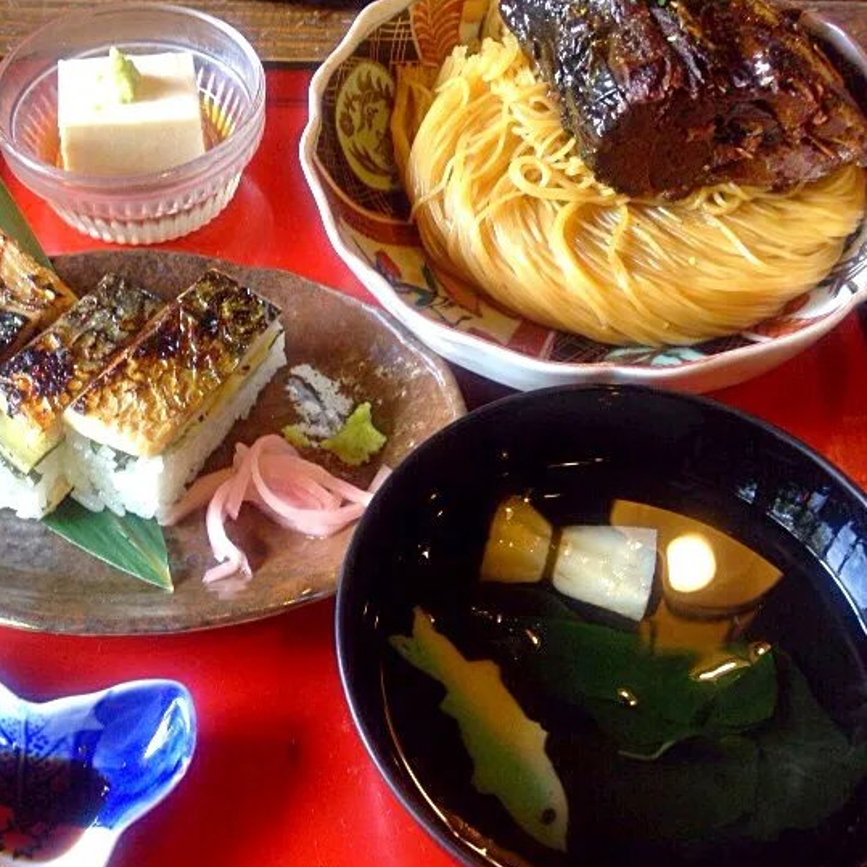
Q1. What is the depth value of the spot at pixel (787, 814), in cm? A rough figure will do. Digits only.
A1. 37

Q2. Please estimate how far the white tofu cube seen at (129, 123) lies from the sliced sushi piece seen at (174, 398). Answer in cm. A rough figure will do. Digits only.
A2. 11

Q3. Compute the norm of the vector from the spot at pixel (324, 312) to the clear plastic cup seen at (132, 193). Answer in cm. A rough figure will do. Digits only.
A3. 7

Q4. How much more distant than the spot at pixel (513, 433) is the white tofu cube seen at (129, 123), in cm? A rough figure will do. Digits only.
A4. 9

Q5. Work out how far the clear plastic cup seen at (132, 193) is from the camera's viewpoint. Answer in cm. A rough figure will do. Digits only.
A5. 49

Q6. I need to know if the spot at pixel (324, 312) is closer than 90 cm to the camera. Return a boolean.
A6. true

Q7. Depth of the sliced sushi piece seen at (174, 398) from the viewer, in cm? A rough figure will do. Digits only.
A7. 43

